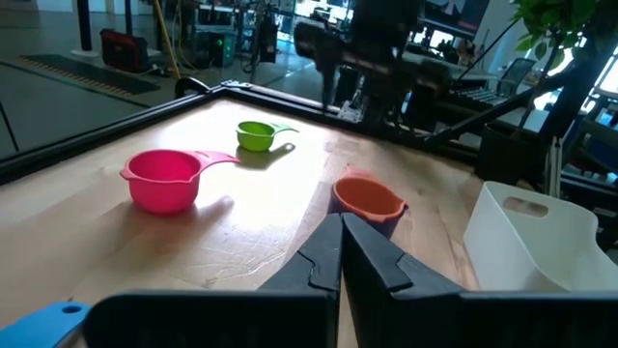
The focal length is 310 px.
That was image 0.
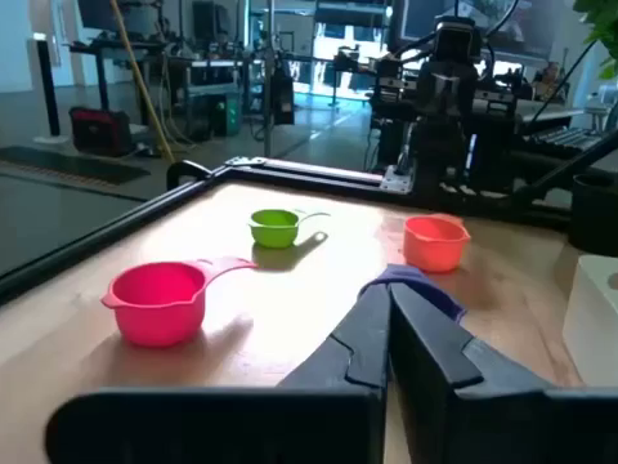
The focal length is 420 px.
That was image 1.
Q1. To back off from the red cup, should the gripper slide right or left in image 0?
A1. Right

